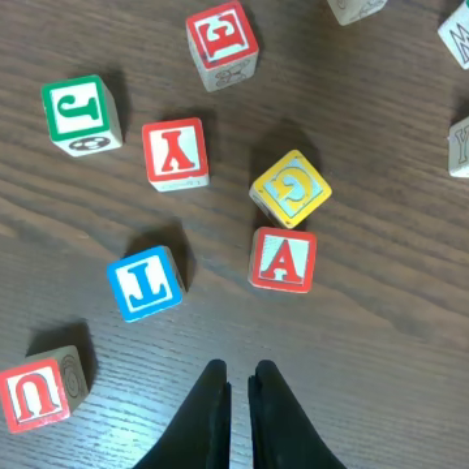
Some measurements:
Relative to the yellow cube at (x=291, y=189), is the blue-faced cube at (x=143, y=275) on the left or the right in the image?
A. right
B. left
B
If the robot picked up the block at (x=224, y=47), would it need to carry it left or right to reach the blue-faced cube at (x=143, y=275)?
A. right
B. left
B
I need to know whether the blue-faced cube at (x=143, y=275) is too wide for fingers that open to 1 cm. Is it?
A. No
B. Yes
B
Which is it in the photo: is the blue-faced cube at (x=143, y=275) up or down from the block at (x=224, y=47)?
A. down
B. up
A
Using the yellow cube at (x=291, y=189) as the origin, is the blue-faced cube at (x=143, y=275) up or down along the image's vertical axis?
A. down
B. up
A
